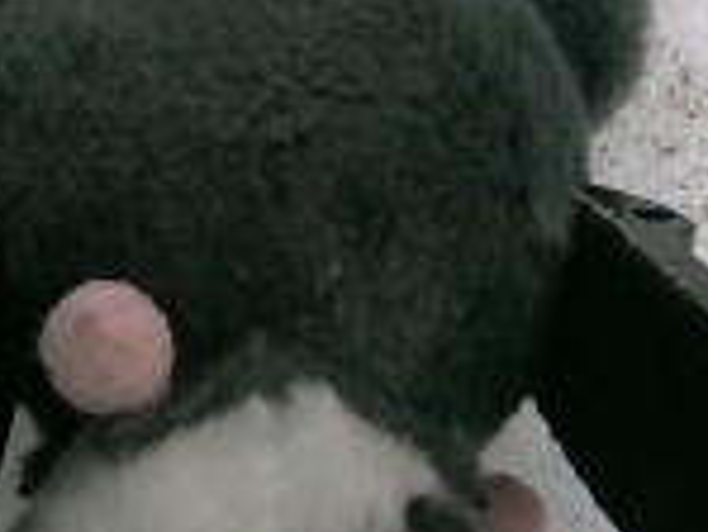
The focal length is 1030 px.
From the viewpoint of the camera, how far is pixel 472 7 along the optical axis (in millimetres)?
85

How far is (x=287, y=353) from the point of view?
7.8 centimetres

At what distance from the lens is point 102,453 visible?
7.7cm

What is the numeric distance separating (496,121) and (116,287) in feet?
0.11

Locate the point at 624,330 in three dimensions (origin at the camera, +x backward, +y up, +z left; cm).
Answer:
(-8.8, -0.5, -2.1)

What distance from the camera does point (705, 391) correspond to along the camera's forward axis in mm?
78

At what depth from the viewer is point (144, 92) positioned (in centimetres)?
7.8

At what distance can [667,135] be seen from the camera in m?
0.14

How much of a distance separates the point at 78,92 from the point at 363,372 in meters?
0.03

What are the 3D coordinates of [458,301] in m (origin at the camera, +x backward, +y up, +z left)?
(-0.085, -0.003, -0.008)

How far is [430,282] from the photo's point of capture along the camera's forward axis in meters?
0.08

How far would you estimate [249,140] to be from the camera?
0.08 metres

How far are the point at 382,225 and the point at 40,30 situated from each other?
0.03 meters

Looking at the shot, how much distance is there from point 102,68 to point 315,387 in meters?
0.03

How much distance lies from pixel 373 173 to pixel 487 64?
1.4cm

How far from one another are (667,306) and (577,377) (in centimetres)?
1.5

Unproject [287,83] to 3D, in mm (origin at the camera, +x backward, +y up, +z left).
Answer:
(-78, 14, 5)

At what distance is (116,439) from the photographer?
7.7 cm
